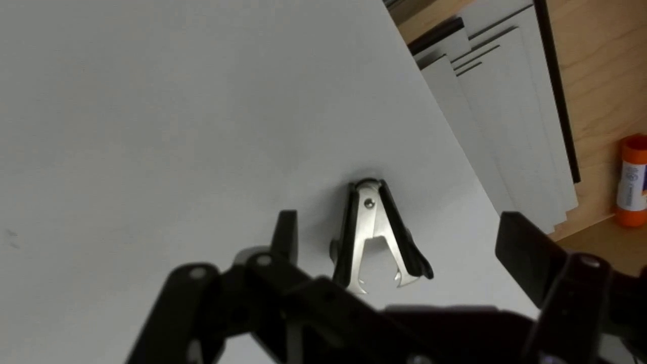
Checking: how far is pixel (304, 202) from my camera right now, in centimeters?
18.9 cm
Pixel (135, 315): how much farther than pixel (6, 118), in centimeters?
7.4 cm
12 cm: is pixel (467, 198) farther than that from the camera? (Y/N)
Y
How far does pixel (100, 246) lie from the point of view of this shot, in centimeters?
19.9 cm
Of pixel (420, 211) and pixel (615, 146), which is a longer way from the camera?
pixel (615, 146)
